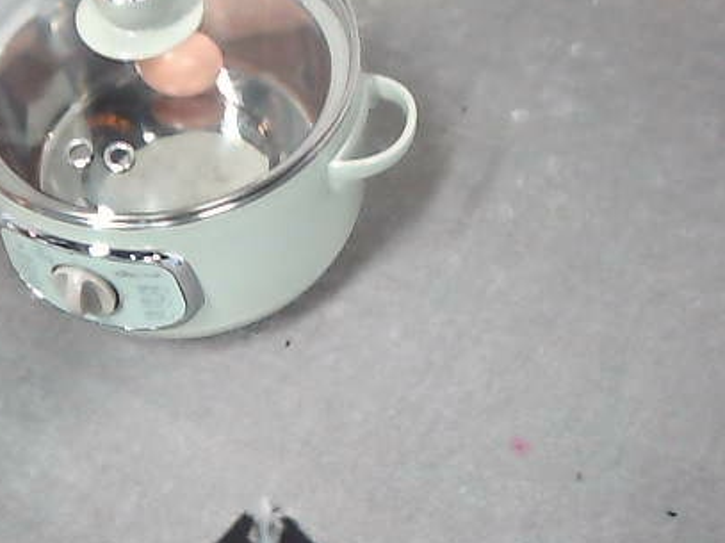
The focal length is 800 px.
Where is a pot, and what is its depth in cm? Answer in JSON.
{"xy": [170, 219], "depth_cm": 41.2}
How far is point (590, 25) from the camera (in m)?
0.626
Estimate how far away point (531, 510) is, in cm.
46.4
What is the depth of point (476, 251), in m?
0.545
